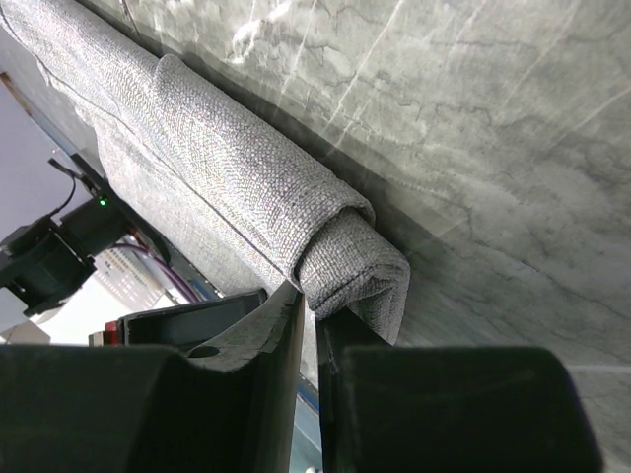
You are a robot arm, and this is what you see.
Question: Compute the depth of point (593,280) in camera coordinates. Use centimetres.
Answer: 6.9

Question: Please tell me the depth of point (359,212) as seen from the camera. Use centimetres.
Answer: 10.0

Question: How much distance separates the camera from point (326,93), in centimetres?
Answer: 8.7

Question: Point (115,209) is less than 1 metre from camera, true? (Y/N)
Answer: Y

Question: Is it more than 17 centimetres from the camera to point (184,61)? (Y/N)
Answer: N

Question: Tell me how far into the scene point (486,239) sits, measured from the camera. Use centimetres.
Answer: 8.1

